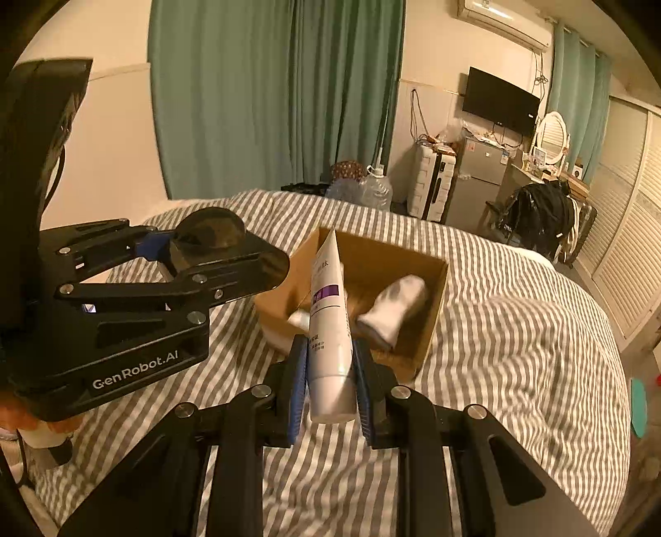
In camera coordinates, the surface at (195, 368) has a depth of 30.7 centimeters.
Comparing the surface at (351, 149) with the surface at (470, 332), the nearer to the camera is the surface at (470, 332).
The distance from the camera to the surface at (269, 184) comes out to 188.6 centimeters.
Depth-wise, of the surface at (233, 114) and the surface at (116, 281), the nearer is the surface at (116, 281).
